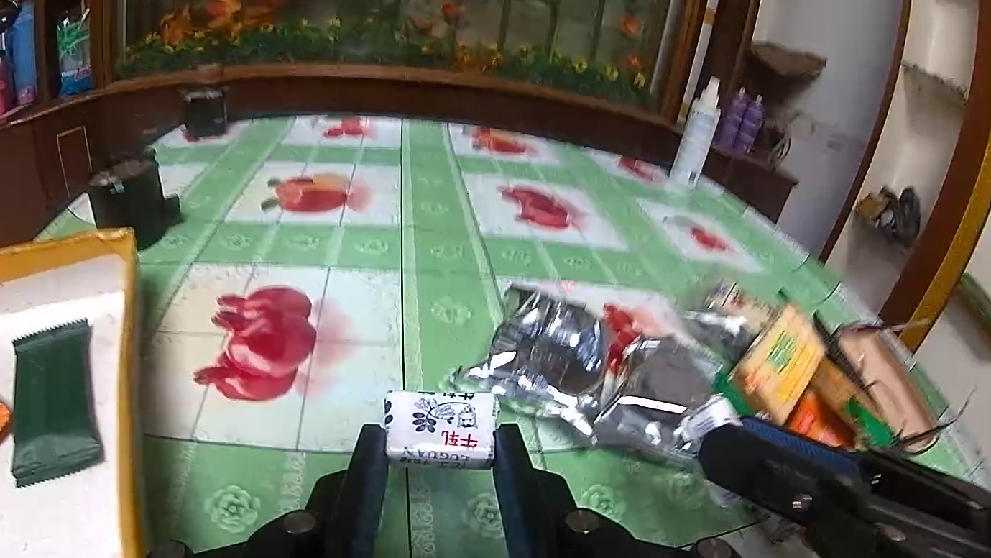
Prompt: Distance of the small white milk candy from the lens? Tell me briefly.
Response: 12.1 cm from the camera.

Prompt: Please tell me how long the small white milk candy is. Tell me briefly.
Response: Roughly 3.1 cm.

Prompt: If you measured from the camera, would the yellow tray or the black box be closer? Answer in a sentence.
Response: The yellow tray is the nearer one.

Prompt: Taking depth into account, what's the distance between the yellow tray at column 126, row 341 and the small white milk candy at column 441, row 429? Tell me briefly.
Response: About 13.1 cm, straight-line.

